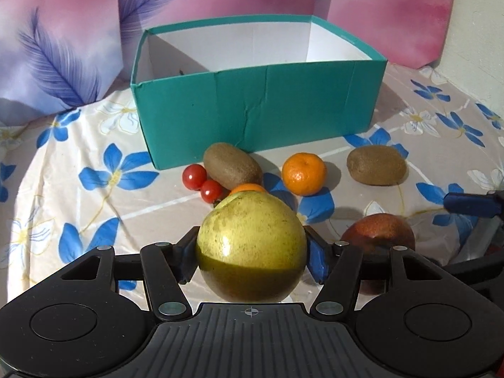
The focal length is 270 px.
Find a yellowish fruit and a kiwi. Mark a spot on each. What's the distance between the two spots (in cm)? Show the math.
Yellowish fruit: pixel (250, 242), depth ~ 10.5 cm
Kiwi: pixel (231, 167), depth ~ 24.7 cm
Gap across the image ~ 3.5 cm
Depth gap = 24.7 - 10.5 = 14.2 cm
Straight-line distance = sqrt(gap across the image**2 + depth gap**2) = sqrt(3.5**2 + 14.2**2) = 14.6 cm
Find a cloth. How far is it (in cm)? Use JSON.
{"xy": [58, 9], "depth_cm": 28.6}
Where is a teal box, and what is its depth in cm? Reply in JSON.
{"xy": [256, 83], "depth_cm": 24.5}
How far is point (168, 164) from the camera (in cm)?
28.7
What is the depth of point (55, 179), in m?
0.274
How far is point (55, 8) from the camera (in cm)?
28.3
